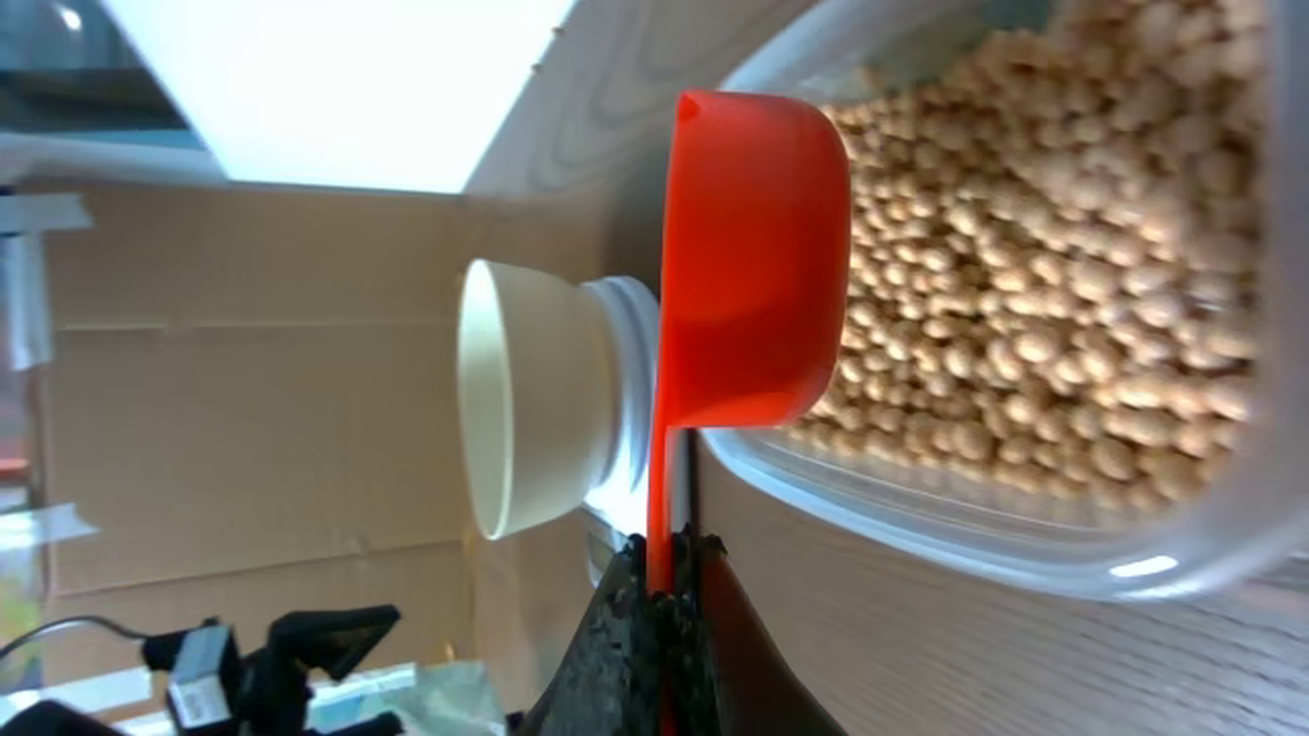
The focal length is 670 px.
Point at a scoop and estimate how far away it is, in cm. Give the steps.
Location: (757, 215)
Endpoints: (661, 339), (837, 350)
Size in pixels = sqrt((837 - 661)^2 + (350 - 339)^2) = 176 px
True size ≈ 2.7 cm
Depth = focal length * true size / size in pixels = 670 * 2.7 / 176 = 10.3 cm
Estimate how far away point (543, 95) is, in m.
0.629
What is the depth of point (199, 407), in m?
1.005
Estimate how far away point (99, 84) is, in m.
0.889
